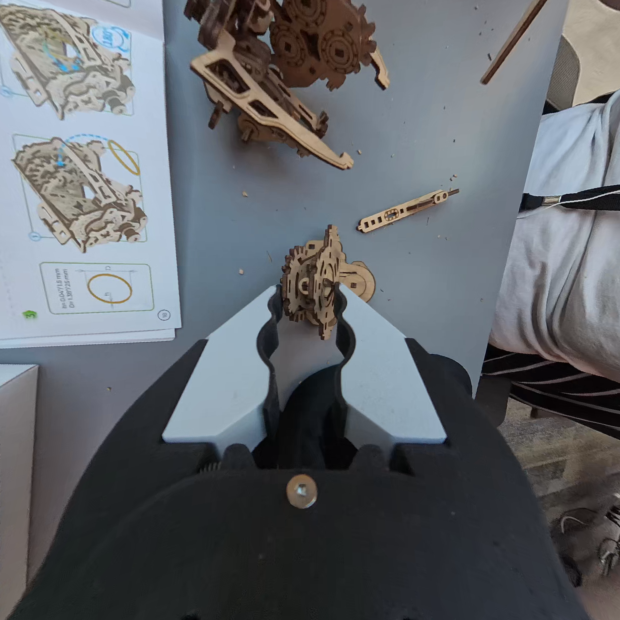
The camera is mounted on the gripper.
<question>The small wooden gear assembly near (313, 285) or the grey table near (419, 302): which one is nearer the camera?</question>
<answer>small wooden gear assembly</answer>
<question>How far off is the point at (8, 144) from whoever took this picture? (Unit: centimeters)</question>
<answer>10.8</answer>
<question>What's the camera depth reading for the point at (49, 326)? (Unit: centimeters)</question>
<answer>13.0</answer>
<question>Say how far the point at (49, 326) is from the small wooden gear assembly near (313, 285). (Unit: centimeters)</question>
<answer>13.4</answer>
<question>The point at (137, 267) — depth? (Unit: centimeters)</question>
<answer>13.8</answer>
